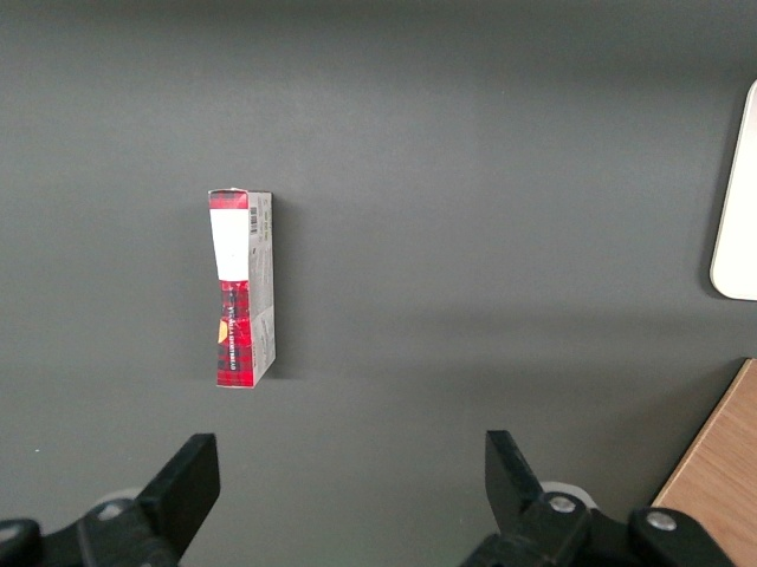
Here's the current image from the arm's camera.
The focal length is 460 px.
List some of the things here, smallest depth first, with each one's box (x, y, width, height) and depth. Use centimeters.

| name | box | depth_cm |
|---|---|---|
| red and white box | [209, 188, 67, 199] | 43.8 |
| brown wooden board | [653, 359, 104, 208] | 51.9 |

